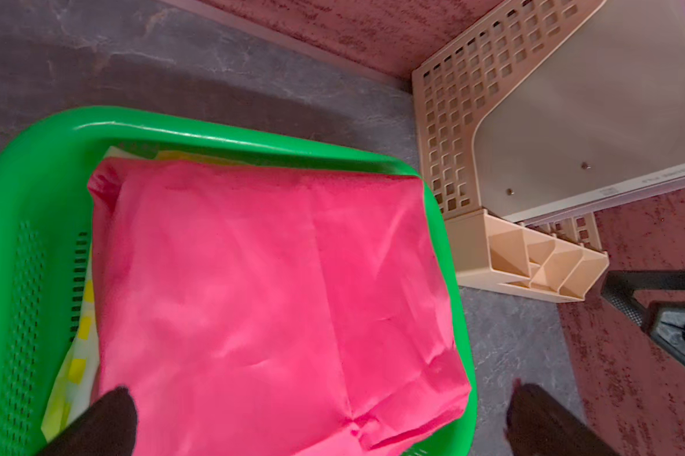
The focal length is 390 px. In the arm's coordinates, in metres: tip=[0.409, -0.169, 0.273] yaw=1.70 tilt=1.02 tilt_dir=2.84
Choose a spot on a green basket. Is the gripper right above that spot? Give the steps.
Green basket: at (31, 236)
Spot straight below the gripper: (156, 384)
Offset right in the picture ≈ -0.077 m
Offset up in the picture ≈ 0.077 m
Picture right, in the arm's axes = (cos(yaw), sin(yaw)) = (cos(1.70), sin(1.70)) = (-0.129, 0.992)
Picture up, in the arm's axes = (-sin(yaw), cos(yaw)) = (-0.992, -0.129)
Move = offset right · picture right + offset up · picture up = -0.077 · (-0.129, 0.992) + 0.077 · (-0.992, -0.129) = (-0.066, -0.086) m
Goal = tip + move = (0.409, -0.169) + (-0.066, -0.086) = (0.343, -0.255) m
Distance to move = √((-0.066)² + (-0.086)²) = 0.108 m
Lined up (within 0.02 m)? 0.108 ≥ 0.02, so no
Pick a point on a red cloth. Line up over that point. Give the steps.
Red cloth: at (274, 301)
Spot straight below the gripper: (156, 384)
Offset right in the picture ≈ 0.064 m
Offset up in the picture ≈ 0.046 m
Picture right, in the arm's axes = (cos(yaw), sin(yaw)) = (cos(1.70), sin(1.70)) = (-0.129, 0.992)
Picture up, in the arm's axes = (-sin(yaw), cos(yaw)) = (-0.992, -0.129)
Move = offset right · picture right + offset up · picture up = 0.064 · (-0.129, 0.992) + 0.046 · (-0.992, -0.129) = (-0.054, 0.058) m
Goal = tip + move = (0.409, -0.169) + (-0.054, 0.058) = (0.355, -0.111) m
Distance to move = √((-0.054)² + 0.058²) = 0.079 m
Already lined up (within 0.02 m)? 0.079 ≥ 0.02, so no
